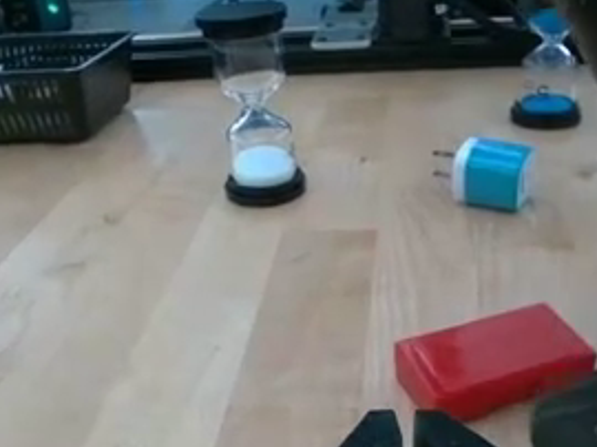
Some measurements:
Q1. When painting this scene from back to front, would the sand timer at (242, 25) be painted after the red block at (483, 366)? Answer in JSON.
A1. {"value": "no"}

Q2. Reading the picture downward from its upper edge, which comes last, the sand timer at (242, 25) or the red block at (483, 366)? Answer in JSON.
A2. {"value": "the red block"}

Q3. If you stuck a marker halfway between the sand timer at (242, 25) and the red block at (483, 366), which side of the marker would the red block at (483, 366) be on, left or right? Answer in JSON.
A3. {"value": "right"}

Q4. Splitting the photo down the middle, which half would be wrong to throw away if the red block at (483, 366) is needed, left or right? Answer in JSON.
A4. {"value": "right"}

